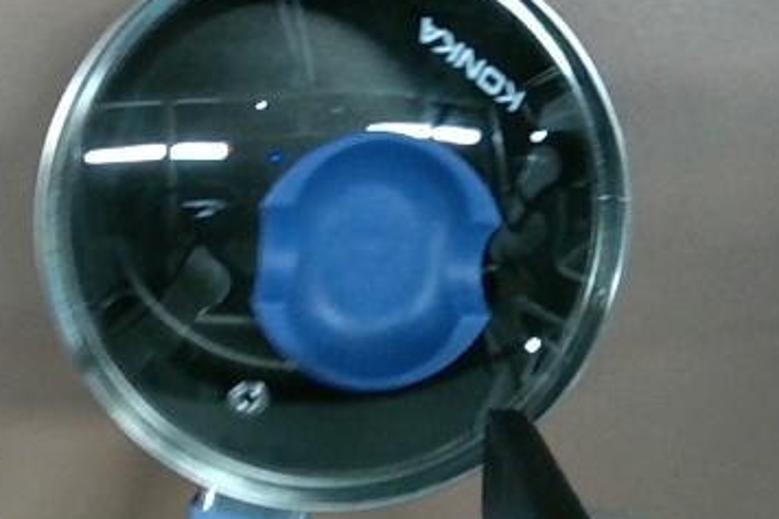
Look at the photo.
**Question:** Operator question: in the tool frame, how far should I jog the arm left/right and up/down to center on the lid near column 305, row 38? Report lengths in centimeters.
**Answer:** 1.5 centimeters to the right; 8.3 centimeters up

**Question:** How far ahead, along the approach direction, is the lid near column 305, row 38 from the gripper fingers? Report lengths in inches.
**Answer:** 3.2 inches

